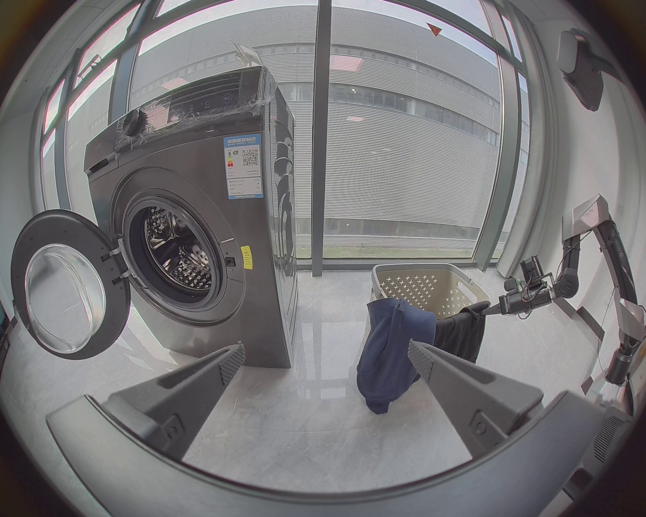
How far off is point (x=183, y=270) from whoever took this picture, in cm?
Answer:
50.9 centimetres or so.
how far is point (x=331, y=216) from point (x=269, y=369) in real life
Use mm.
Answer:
About 937 millimetres.
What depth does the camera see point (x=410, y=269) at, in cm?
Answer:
Maybe 61.3 centimetres.
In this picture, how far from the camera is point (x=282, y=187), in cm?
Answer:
Estimated at 41.0 centimetres.
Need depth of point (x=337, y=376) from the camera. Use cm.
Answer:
Its depth is about 57.3 centimetres.
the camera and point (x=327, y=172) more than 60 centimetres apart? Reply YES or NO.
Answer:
YES
